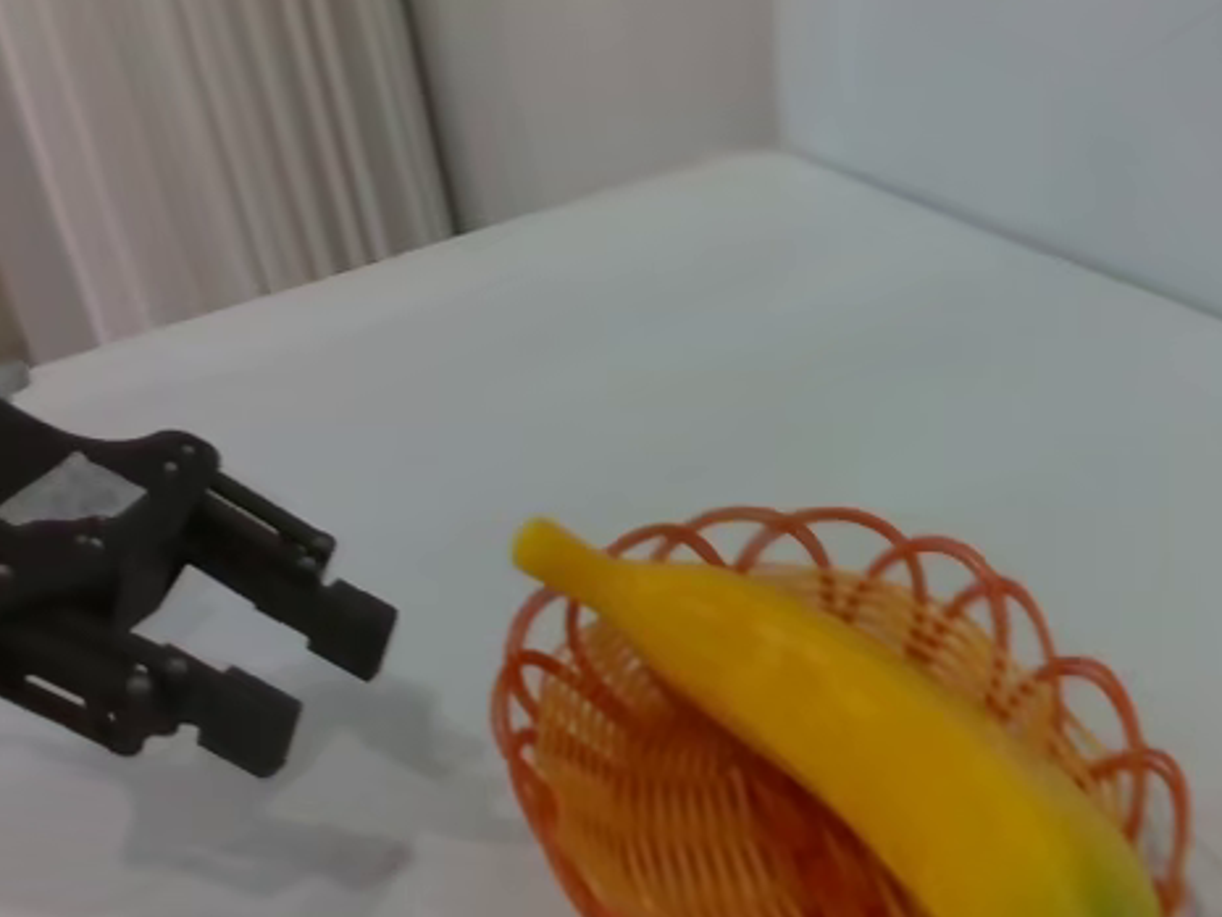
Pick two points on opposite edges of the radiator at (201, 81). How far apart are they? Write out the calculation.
Real span ~ 29.1 cm
Endpoints: (26, 133), (407, 21)
Apparent span = sqrt((407 - 26)**2 + (133 - 21)**2) = 397 px
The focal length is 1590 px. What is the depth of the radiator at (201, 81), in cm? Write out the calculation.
Distance from the camera = focal length * real span / apparent span = 1590 * 29.1 / 397 = 116.5 cm
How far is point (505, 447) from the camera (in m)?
0.555
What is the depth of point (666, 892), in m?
0.340
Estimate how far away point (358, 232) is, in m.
1.265
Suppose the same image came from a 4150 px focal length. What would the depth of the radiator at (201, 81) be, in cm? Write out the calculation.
Distance from the camera = focal length * real span / apparent span = 4150 * 29.1 / 397 = 304.2 cm
